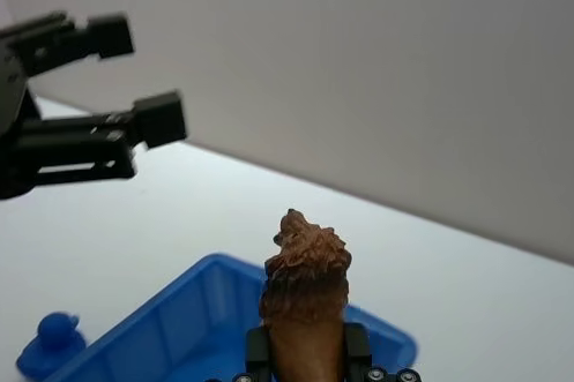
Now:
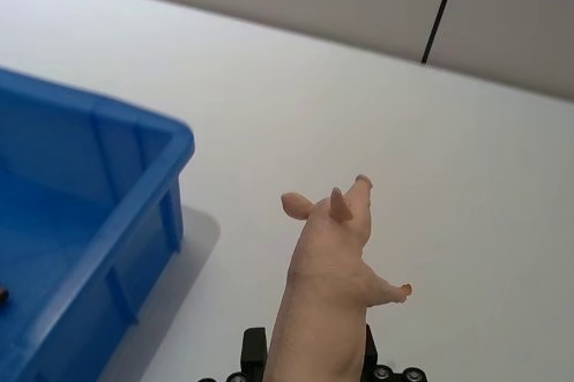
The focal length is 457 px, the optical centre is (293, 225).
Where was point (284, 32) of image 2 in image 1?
[465, 234]
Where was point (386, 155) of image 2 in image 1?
[562, 362]
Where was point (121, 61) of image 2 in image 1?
hidden
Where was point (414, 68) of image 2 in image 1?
out of view
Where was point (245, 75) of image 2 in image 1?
[433, 272]
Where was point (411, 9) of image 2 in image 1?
out of view
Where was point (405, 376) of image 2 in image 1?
on the gripper
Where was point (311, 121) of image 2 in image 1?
[491, 321]
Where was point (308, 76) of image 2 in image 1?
[487, 277]
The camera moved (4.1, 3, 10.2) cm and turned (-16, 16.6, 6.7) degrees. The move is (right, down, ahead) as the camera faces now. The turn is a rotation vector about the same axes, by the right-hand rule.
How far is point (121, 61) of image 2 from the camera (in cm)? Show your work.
Same point in image 1: hidden, so can't triangulate
Estimated depth ≈ 37.0 cm
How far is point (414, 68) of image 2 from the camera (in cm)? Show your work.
Same point in image 1: out of view, so can't triangulate
Estimated depth ≈ 40.5 cm
